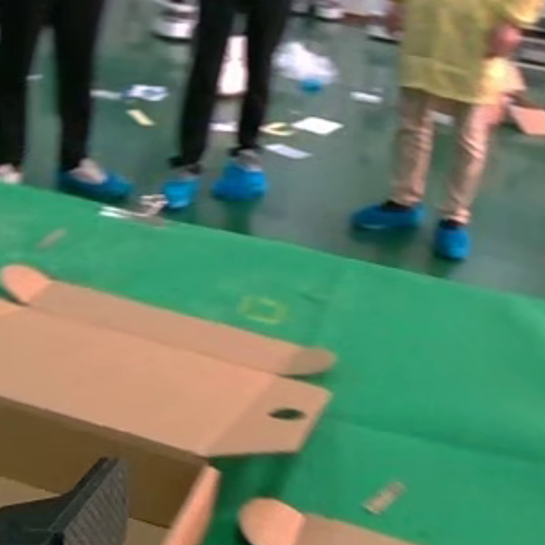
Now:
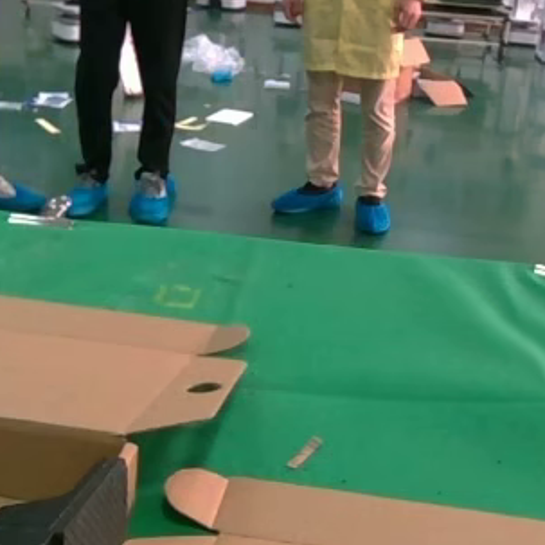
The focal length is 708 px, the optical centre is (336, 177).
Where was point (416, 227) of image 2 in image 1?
[491, 255]
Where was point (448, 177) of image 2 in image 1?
[531, 208]
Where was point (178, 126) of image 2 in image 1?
[265, 130]
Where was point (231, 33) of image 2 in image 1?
[324, 42]
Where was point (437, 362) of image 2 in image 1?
[528, 415]
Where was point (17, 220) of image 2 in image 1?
[111, 213]
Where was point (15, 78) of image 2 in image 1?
[113, 68]
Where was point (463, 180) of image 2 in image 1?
out of view
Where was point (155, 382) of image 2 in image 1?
[237, 401]
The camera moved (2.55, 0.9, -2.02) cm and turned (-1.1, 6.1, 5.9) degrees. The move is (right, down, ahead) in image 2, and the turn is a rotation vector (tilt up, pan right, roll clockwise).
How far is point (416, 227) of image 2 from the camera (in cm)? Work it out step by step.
In image 1: (491, 255)
Lens distortion: small
With the camera's turn undone = (491, 255) rotated by (1.1, -6.1, -5.9) degrees = (420, 228)
Parallax in x = 420 − 416 = 4 px, too small to triangulate
Depth by eye ≈ 266.8 cm
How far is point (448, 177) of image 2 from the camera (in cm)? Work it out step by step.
In image 1: (531, 208)
Lens distortion: small
With the camera's turn undone = (531, 208) rotated by (1.1, -6.1, -5.9) degrees = (453, 178)
Parallax in x = 453 − 448 = 5 px, too small to triangulate
Depth by eye ≈ 321.0 cm
